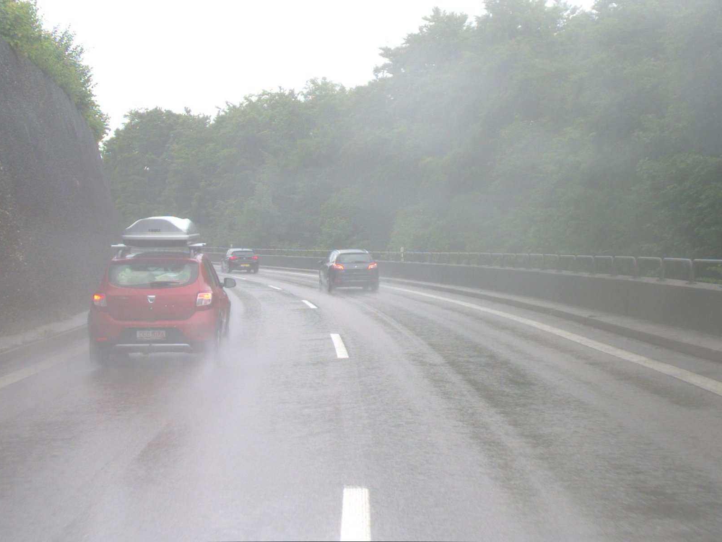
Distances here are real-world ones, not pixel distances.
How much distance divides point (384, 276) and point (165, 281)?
3364cm

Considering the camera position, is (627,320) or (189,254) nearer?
(189,254)

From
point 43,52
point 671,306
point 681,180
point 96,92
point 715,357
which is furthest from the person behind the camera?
point 96,92

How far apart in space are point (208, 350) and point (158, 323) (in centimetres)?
69

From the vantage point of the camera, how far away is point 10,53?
109 feet

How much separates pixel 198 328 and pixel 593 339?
8.66 metres

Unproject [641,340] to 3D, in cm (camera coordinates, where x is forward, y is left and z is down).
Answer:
(2493, -451, 112)

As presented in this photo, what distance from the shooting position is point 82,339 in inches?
734

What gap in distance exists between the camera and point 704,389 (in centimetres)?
1672

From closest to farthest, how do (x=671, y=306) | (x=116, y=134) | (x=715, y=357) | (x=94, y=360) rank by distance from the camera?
(x=94, y=360) < (x=715, y=357) < (x=671, y=306) < (x=116, y=134)

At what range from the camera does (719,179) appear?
41.8 m

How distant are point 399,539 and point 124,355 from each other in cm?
1099

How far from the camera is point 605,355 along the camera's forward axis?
22.0 m

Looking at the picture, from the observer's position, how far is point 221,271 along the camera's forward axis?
20240 mm

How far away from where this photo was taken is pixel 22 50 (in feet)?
115

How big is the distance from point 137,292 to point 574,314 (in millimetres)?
14877

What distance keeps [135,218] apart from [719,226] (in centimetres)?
2898

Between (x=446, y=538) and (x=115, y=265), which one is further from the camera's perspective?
(x=115, y=265)

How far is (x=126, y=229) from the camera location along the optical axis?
18.9m

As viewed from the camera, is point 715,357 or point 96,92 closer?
point 715,357

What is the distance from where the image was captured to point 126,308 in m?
18.7

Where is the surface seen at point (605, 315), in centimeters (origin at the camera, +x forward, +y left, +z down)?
(2939, -464, 84)

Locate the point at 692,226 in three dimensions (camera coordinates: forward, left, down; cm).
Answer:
(4293, -917, -124)
